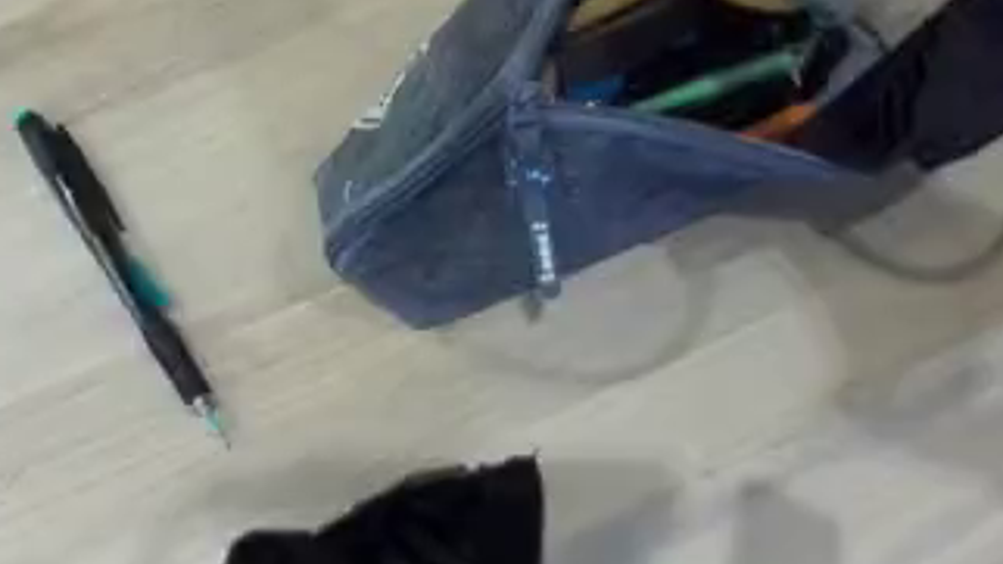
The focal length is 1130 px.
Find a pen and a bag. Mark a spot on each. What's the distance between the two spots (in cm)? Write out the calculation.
Pen: pixel (79, 191), depth ≈ 43.1 cm
Bag: pixel (496, 185), depth ≈ 38.4 cm
Difference across the image ≈ 16.1 cm
Depth difference = 43.1 − 38.4 = 4.7 cm
Total distance = √(difference across the image² + depth difference²) = √(16.1² + 4.7²) = 16.8 cm
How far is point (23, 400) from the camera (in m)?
0.428
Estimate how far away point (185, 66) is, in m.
0.448
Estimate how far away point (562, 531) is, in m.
0.445
